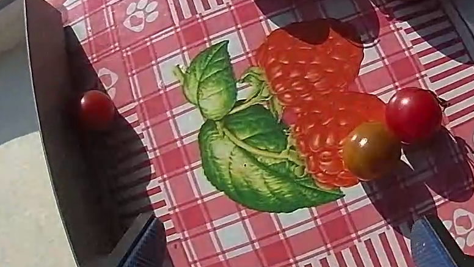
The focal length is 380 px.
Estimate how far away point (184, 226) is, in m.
0.148
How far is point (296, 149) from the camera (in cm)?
15.2
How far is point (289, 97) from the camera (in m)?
0.157
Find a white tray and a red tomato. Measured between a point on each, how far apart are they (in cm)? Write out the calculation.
White tray: pixel (38, 66), depth ≈ 13.3 cm
Red tomato: pixel (412, 114), depth ≈ 13.4 cm
Difference across the image ≈ 15.2 cm
Depth difference = 13.4 - 13.3 = 0.1 cm
Total distance = √(difference across the image² + depth difference²) = √(15.2² + 0.1²) = 15.2 cm
